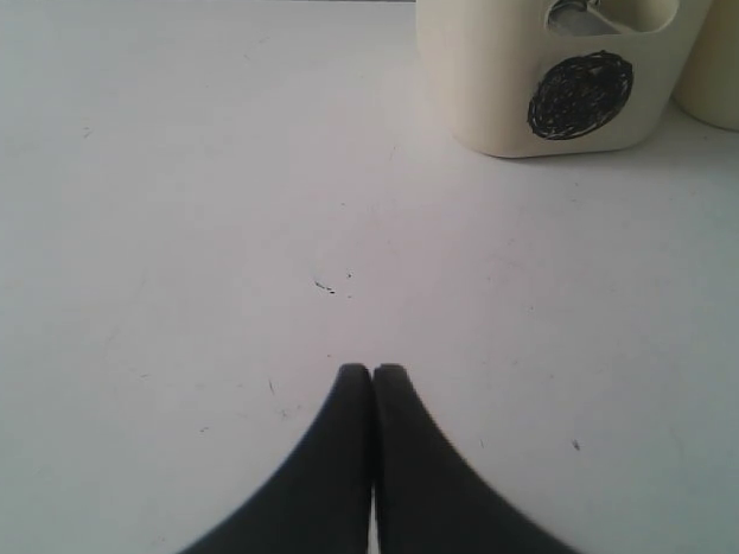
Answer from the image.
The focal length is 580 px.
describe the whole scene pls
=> A pale, scuffed flat surface with small dark marks fills most of the view. A cream container with a cutout and a black scribbled oval on its side sits near the top right, with part of a similar-coloured object beside it. Dark gripper fingers come in from the bottom edge.
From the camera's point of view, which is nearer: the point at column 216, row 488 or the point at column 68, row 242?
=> the point at column 216, row 488
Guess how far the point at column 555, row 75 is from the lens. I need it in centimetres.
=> 35.8 cm
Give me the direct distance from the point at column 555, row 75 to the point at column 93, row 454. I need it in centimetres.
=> 32.4 cm
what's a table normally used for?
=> A table gives you a flat raised surface to put things on or work at.
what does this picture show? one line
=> A dark gripper over a mostly bare pale surface, with a cream container marked with a black scribble toward the back.
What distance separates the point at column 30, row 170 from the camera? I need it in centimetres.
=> 41.7 cm
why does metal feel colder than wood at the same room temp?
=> Metal conducts heat away from your skin faster than wood does.
